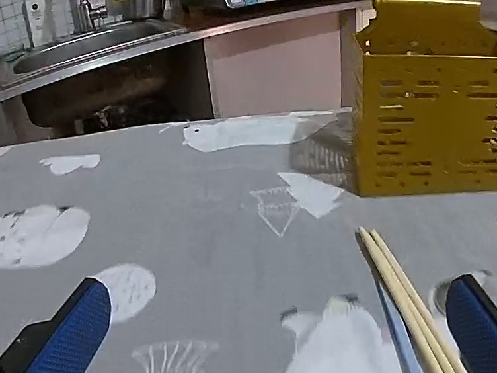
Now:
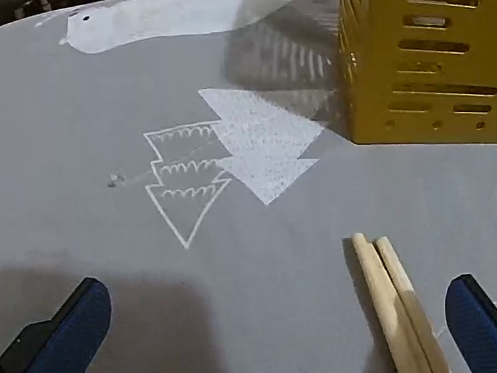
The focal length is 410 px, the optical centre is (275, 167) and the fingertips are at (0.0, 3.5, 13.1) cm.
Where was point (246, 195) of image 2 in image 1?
[308, 214]
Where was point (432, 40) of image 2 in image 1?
[393, 140]
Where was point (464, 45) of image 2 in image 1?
[409, 141]
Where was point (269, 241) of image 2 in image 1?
[320, 231]
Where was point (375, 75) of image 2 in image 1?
[367, 160]
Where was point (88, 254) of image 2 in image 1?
[227, 240]
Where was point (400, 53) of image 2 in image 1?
[378, 147]
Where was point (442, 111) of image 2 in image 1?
[403, 176]
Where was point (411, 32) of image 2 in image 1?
[382, 137]
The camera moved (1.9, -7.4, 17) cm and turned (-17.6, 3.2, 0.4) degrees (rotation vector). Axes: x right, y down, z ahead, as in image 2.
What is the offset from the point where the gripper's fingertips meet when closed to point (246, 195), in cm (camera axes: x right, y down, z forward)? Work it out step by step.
Match in image 1: (308, 214)
Lens distortion: small
Without the rotation = (308, 214) rotated by (17.6, -3.2, -0.4) degrees = (285, 87)
Shift in y = 87 - 195 = -108 px
Pixels from centre = 87 - 167 = -80 px
Depth = (focal length * move down - pixels from centre * move ahead) / shift = (410 * (-7.4) - (-80) * 17) / (-108) = (-3034 - (-1360)) / (-108) = -1674 / (-108) = 15.5 cm
Right of the camera = (x - centre x) * depth / focal length = (246 - 275) * 15.5 / 410 = -1.1 cm
Down from the camera = (y - centre y) * depth / focal length = (195 - 167) * 15.5 / 410 = 1.1 cm
Offset = (right, down, depth) - fingertips = (-1.1, 1.1, 15.5) - (0.0, 3.5, 13.1) = (-1.1, -2.4, 2.4) cm
Would closing now pinch that exact spot? no
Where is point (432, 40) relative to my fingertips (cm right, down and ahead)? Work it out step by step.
Match in image 1: (393, 140)
Lens distortion: too large to triangulate
Depth by eye ≈ 14.3 cm
Right of the camera ≈ 6.0 cm
Down from the camera ≈ -4.8 cm
Offset = (right, down, depth) - fingertips = (6.0, -4.8, 14.3) - (0.0, 3.5, 13.1) = (6.0, -8.3, 1.2) cm
Would closing now pinch that exact spot? no
